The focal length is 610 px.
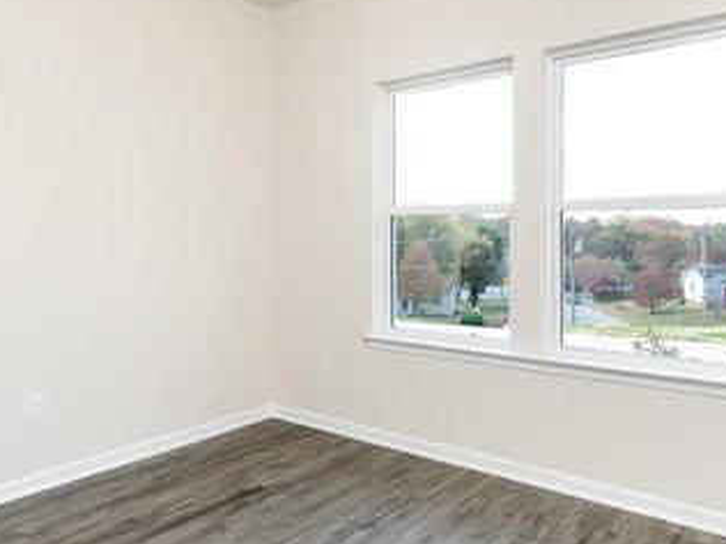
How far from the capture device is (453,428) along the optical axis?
341 cm

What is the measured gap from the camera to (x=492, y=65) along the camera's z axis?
323 cm

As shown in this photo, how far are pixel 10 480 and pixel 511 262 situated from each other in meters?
2.68

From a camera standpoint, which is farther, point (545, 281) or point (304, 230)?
point (304, 230)

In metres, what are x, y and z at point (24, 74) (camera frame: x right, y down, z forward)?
(-1.64, -0.98, 3.01)

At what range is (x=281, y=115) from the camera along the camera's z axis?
4.20 metres

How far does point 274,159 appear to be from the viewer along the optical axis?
14.0ft

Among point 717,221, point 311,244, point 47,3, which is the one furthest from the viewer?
point 311,244

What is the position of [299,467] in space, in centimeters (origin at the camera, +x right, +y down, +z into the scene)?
(-33, 104, 340)

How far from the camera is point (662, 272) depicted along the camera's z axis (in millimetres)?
2741

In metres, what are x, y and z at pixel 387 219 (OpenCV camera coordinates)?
(0.16, -0.34, 3.79)

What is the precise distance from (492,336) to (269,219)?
1.80 m

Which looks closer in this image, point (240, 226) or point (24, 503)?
point (24, 503)

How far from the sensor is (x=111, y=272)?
342 cm

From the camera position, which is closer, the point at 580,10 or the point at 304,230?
the point at 580,10

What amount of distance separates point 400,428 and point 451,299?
2.66 ft

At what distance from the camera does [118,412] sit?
3497 millimetres

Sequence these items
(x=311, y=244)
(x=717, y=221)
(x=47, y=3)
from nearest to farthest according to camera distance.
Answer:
(x=717, y=221) < (x=47, y=3) < (x=311, y=244)

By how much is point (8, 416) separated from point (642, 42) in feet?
11.5

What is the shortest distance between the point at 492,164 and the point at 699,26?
46.5 inches

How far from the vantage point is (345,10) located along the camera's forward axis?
3.76 m

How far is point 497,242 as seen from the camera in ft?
11.0

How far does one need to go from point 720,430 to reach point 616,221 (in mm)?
1005
